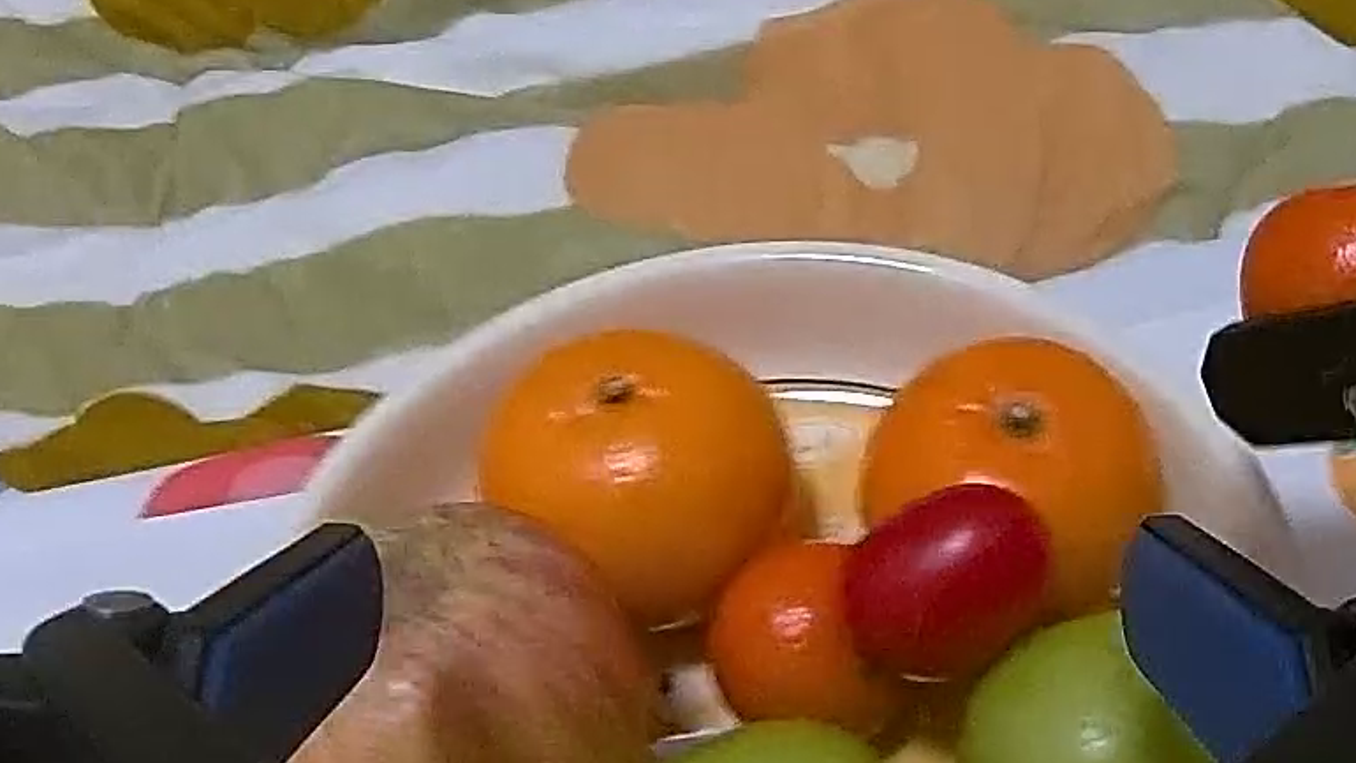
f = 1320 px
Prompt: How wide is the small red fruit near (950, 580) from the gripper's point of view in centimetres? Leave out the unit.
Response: 3.2

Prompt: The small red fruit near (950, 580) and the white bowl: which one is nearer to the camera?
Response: small red fruit

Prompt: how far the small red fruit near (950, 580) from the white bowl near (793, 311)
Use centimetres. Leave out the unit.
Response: 10.0

